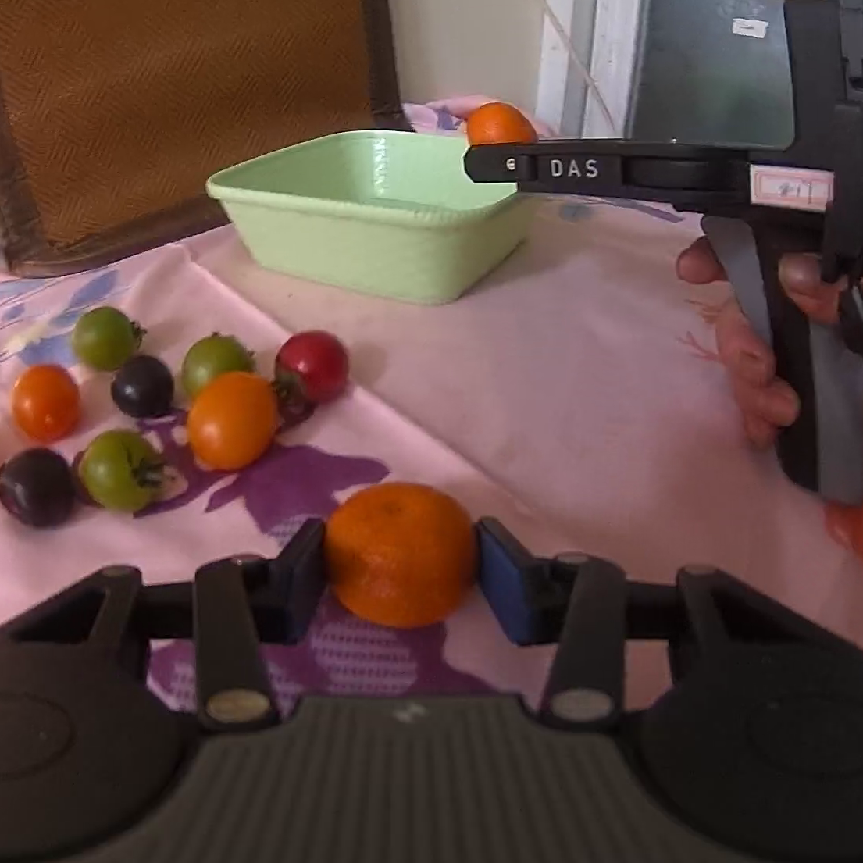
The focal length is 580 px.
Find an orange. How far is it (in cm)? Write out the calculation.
Pixel: (401, 548)
Opposite edges: (394, 483), (407, 627)
Size in pixels = √((407 - 394)² + (627 - 483)²) = 145 px
Physical size ≈ 3.5 cm
Distance from the camera = focal length × physical size / size in pixels = 580 × 3.5 / 145 = 14.0 cm
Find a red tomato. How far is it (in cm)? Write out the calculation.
Pixel: (310, 361)
Opposite edges: (284, 344), (345, 384)
Size in pixels = √((345 - 284)² + (384 - 344)²) = 73 px
Physical size ≈ 2.8 cm
Distance from the camera = focal length × physical size / size in pixels = 580 × 2.8 / 73 = 22.2 cm
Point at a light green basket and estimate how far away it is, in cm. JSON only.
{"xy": [384, 213], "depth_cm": 24.1}
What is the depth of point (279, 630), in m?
0.10
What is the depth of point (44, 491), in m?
0.16
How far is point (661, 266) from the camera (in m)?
0.34
